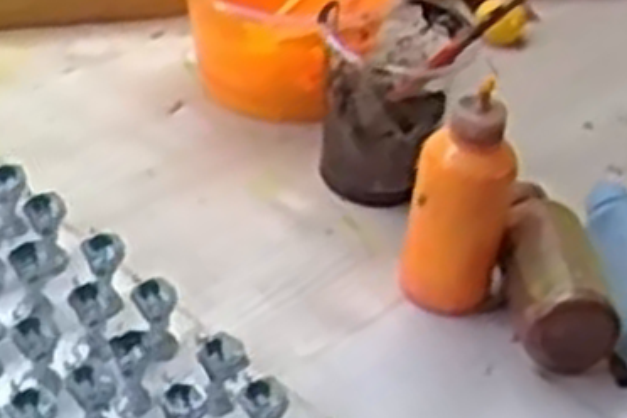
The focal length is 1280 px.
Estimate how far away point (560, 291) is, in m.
0.489
